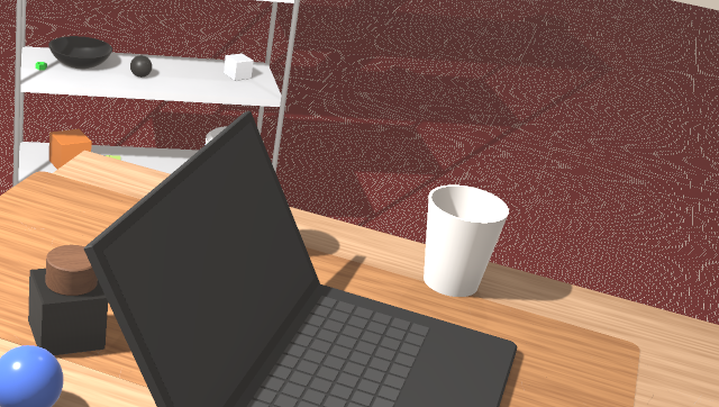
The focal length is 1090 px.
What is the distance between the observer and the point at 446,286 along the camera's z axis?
1.143 meters

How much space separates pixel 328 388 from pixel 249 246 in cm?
14.8

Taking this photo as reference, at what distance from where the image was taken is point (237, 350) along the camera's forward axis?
3.052ft

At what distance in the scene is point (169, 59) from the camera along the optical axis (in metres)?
2.238

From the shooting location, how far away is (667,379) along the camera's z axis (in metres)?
1.076

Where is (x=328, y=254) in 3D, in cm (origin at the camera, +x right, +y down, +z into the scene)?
(-3.4, 5.6, 118.6)

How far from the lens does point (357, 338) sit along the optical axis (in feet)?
3.367

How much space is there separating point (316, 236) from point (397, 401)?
1.025ft

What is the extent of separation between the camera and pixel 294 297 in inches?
41.28

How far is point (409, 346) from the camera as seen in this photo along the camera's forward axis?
3.370ft

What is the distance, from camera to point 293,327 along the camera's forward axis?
1.026 meters

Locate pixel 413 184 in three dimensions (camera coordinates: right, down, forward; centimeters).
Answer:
(14.6, -5.0, 292.7)

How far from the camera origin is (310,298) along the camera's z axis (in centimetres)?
107.7

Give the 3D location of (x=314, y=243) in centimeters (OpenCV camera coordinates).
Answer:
(-5.0, 4.4, 120.4)
